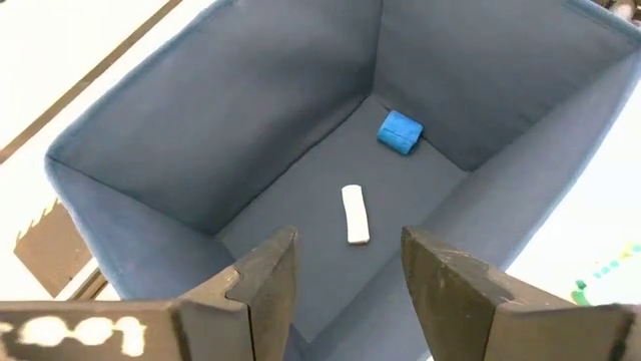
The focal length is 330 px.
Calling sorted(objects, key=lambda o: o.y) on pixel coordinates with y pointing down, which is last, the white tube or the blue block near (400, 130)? the white tube
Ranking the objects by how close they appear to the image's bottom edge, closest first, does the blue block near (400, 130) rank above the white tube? no
